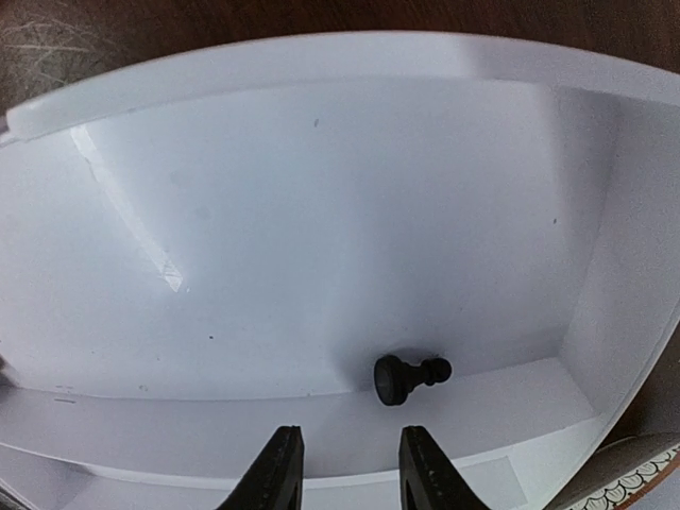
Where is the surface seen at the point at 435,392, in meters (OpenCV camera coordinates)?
(0.030, 0.047, 0.114)

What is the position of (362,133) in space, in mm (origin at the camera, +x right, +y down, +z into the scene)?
(4, -26, 76)

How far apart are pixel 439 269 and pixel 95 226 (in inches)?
3.70

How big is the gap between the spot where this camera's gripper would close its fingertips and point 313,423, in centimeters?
1.9

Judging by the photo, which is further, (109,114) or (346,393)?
(346,393)

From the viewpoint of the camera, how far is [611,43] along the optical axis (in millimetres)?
69

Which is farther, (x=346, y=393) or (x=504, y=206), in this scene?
(x=346, y=393)

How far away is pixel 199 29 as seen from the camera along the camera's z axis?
0.210ft

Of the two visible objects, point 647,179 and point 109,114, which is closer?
point 109,114

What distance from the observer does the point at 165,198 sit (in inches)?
3.10

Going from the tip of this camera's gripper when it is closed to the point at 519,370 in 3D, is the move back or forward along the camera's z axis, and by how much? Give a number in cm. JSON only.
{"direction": "forward", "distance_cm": 2.5}

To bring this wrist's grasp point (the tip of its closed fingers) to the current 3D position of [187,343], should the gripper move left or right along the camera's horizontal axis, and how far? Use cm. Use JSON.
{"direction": "left", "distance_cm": 5.0}

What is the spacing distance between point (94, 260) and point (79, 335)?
0.035 metres

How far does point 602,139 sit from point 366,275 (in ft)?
0.256

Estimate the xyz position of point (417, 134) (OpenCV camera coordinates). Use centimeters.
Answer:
(1.6, -2.7, 7.7)

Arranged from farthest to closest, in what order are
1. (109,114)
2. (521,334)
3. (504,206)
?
1. (521,334)
2. (504,206)
3. (109,114)

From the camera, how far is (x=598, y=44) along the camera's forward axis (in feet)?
0.229

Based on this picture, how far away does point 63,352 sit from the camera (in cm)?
10.0

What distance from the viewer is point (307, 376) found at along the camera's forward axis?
111 mm

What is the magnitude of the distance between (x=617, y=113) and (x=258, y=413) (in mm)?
145

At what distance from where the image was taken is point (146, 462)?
0.091 meters

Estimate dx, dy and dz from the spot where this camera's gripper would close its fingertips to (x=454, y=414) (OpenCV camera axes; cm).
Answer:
(3.4, -0.2, 1.3)

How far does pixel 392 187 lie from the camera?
0.083m

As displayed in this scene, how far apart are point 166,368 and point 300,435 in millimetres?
51

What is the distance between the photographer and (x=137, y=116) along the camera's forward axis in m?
0.069

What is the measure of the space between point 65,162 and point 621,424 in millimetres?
320

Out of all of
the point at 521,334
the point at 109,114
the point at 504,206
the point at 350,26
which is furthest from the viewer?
the point at 521,334
